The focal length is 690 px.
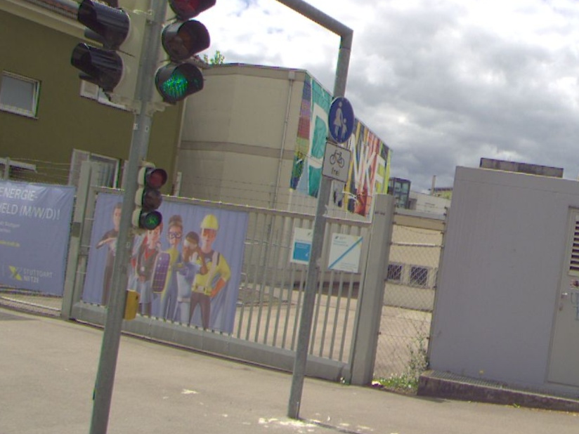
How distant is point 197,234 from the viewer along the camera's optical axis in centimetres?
1039

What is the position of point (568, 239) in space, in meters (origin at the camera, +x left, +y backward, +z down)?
(-3.50, -8.29, 0.25)

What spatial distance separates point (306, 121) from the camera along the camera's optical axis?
122 feet

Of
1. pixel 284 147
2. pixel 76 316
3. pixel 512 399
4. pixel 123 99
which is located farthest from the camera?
pixel 284 147

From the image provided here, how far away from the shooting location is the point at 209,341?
1004 cm

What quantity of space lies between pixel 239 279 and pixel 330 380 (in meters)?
1.98

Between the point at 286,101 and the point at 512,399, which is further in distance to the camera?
the point at 286,101

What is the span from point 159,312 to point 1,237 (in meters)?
3.43

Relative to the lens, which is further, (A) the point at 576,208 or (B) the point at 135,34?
(A) the point at 576,208

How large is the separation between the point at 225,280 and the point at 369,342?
2429mm

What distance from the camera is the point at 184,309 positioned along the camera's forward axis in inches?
409

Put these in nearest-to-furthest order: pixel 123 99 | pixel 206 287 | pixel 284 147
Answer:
pixel 123 99, pixel 206 287, pixel 284 147

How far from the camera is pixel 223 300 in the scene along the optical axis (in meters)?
10.0

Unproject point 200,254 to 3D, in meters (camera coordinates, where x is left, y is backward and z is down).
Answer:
(1.21, -10.33, 0.53)

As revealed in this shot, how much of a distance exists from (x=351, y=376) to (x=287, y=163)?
91.6 ft

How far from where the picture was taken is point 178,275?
10.5 meters

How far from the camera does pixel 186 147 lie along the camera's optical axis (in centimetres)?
3988

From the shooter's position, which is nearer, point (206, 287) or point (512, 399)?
point (512, 399)

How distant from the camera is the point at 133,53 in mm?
5061

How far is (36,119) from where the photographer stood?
69.1 ft

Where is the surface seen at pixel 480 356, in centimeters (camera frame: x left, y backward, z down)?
(-242, -852, 171)

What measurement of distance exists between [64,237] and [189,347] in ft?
9.70

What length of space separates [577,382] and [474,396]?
4.70 feet
